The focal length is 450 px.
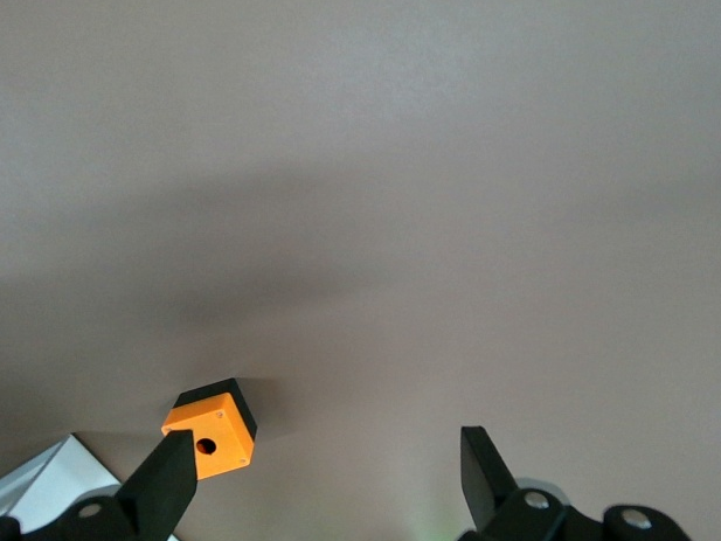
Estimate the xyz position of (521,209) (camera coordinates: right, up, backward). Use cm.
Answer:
(17.6, 6.6, -49.4)

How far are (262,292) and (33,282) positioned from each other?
9.67 inches

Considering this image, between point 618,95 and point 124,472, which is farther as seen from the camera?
point 124,472

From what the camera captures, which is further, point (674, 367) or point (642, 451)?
point (642, 451)

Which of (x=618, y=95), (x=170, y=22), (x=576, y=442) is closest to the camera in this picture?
(x=170, y=22)

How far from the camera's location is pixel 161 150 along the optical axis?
1.473 ft

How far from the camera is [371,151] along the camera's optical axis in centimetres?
46.4

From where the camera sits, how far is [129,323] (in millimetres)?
504

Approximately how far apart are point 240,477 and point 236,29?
0.522 metres

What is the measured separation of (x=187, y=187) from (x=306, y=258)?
143 mm

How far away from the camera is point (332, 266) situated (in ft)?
1.641

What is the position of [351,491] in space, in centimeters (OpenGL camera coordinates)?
(-1.3, -29.6, -60.2)

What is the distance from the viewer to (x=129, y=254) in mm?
480

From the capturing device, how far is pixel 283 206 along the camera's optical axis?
18.71 inches

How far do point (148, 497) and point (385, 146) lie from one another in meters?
0.401

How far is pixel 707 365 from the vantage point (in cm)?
57.7

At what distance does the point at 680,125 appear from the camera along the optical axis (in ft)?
1.564
